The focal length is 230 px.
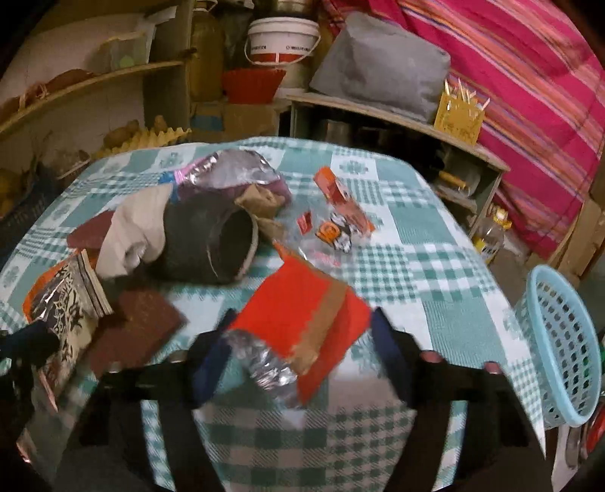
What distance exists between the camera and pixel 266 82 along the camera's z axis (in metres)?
0.626

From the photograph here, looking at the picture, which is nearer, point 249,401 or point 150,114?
point 249,401

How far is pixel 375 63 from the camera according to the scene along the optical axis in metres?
0.566

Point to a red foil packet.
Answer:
(303, 305)

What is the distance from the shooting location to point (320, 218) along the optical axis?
0.665 feet

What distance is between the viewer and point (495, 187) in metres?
0.574

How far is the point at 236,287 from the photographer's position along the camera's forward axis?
0.177m

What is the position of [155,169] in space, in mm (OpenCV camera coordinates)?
(-257, -137, 329)

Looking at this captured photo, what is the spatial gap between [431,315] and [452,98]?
0.714 meters

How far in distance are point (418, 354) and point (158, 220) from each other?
7.40 inches

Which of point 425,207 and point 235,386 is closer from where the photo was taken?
point 235,386

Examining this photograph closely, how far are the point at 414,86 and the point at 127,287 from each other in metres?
0.858

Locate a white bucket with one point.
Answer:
(281, 39)

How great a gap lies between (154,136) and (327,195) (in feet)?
2.520

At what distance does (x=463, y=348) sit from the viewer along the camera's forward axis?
0.475ft

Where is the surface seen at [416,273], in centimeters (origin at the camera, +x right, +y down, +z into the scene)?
(11.0, 2.4, 20.6)

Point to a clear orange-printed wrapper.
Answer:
(340, 223)

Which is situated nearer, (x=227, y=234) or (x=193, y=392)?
(x=193, y=392)

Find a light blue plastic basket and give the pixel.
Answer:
(559, 347)

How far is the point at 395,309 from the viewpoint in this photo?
174 millimetres

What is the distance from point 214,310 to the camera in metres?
0.160

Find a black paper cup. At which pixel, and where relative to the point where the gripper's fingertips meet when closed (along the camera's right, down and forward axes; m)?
(211, 242), offset (-0.062, -0.040, 0.016)
